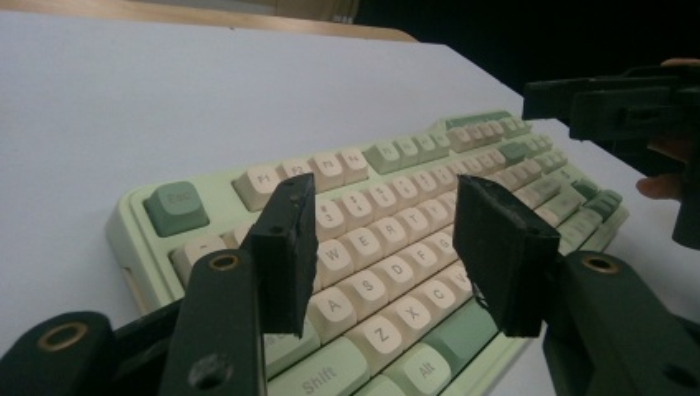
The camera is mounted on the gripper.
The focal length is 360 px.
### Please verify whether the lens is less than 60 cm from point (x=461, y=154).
Yes

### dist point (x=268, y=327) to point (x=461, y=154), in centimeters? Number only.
22.4

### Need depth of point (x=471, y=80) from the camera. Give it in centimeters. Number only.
52.4

